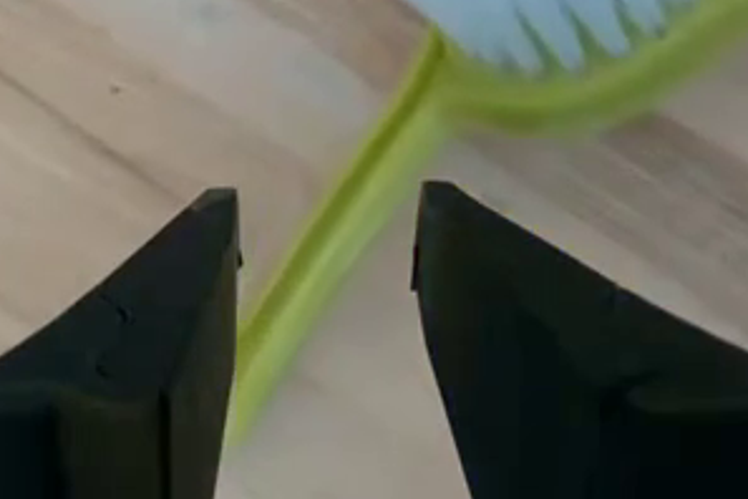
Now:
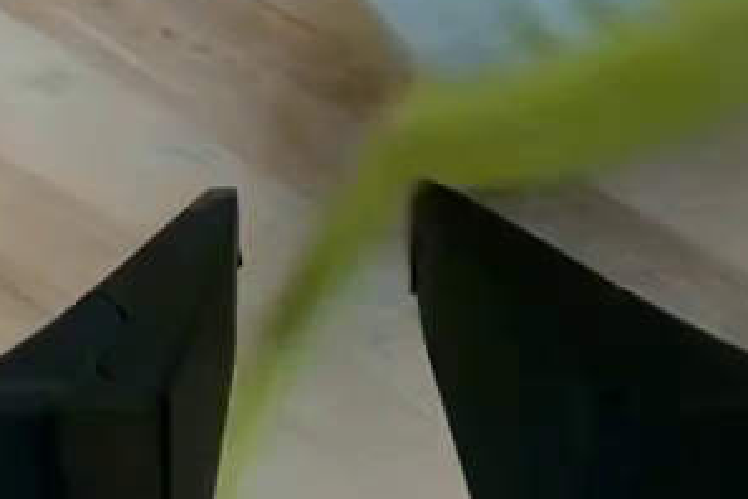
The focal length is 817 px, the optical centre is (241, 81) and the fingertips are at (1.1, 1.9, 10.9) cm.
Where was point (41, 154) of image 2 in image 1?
[193, 72]
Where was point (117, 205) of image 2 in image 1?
[252, 114]
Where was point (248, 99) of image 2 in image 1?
[364, 27]
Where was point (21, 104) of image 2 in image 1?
[183, 32]
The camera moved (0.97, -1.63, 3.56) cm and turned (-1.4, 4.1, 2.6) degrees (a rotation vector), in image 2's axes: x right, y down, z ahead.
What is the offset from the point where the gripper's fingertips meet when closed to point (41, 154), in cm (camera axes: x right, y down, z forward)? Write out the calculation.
Same point in image 1: (193, 72)
Lens distortion: small
Without the rotation = (193, 72) rotated by (1.4, -4.1, -2.6) degrees = (133, 55)
Parallax in y = 55 - 154 = -99 px
Pixels from centre = 55 - 81 = -26 px
Depth = (focal length × move down - pixels from centre × move ahead) / parallax = (817 × (-1.63) - (-26) × 3.56) / (-99) = (-1331.71 - (-92.56)) / (-99) = -1239.15 / (-99) = 12.5 cm
Right of the camera = (x - centre x) × depth / focal length = (41 - 241) × 12.5 / 817 = -3.1 cm
Down from the camera = (y - centre y) × depth / focal length = (154 - 81) × 12.5 / 817 = 1.1 cm
Offset = (right, down, depth) - fingertips = (-3.1, 1.1, 12.5) - (1.1, 1.9, 10.9) = (-4.2, -0.8, 1.6) cm
Is that point where the fingertips would close? no
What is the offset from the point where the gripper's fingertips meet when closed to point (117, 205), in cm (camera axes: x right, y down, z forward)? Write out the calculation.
Same point in image 1: (252, 114)
Lens distortion: small
Without the rotation = (252, 114) rotated by (1.4, -4.1, -2.6) degrees = (195, 95)
Parallax in y = 95 - 205 = -110 px
Pixels from centre = 95 - 81 = 14 px
Depth = (focal length × move down - pixels from centre × move ahead) / parallax = (817 × (-1.63) - 14 × 3.56) / (-110) = (-1331.71 - 49.84) / (-110) = -1381.55 / (-110) = 12.6 cm
Right of the camera = (x - centre x) × depth / focal length = (117 - 241) × 12.6 / 817 = -1.9 cm
Down from the camera = (y - centre y) × depth / focal length = (205 - 81) × 12.6 / 817 = 1.9 cm
Offset = (right, down, depth) - fingertips = (-1.9, 1.9, 12.6) - (1.1, 1.9, 10.9) = (-3.0, 0.0, 1.7) cm
Is that point where the fingertips would close? maybe
